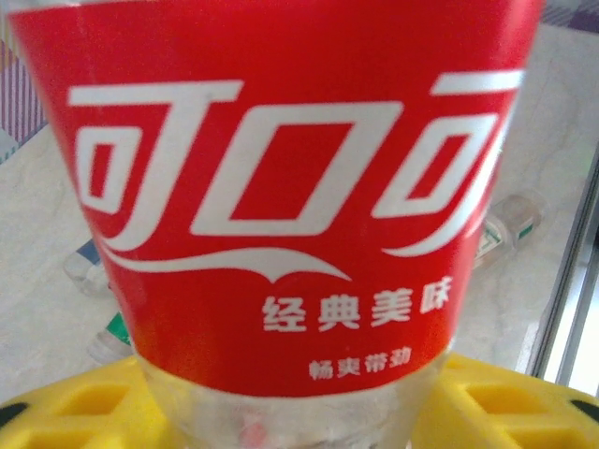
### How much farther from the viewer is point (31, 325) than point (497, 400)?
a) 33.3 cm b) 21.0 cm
a

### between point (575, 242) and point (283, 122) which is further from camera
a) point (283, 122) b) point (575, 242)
b

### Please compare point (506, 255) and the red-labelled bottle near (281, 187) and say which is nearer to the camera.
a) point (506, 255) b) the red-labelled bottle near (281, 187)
b

